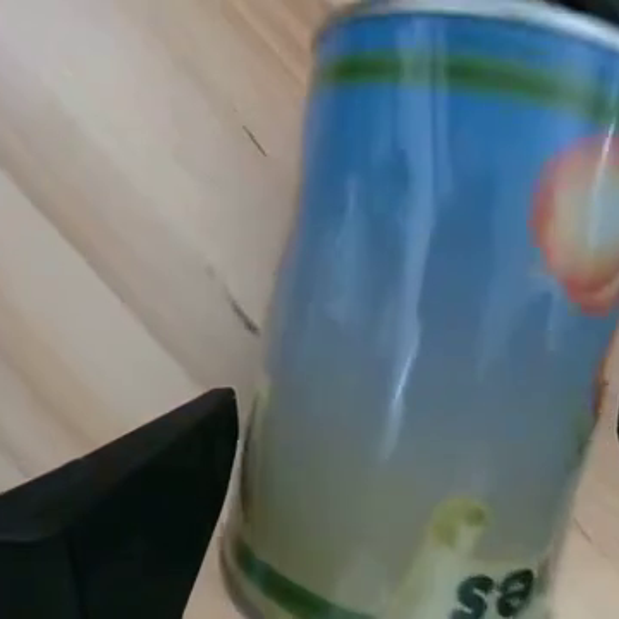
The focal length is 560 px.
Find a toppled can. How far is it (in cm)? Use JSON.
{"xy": [449, 327], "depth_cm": 7.7}
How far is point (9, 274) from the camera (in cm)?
15.6
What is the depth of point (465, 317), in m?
0.08
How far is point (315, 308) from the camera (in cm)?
8.2
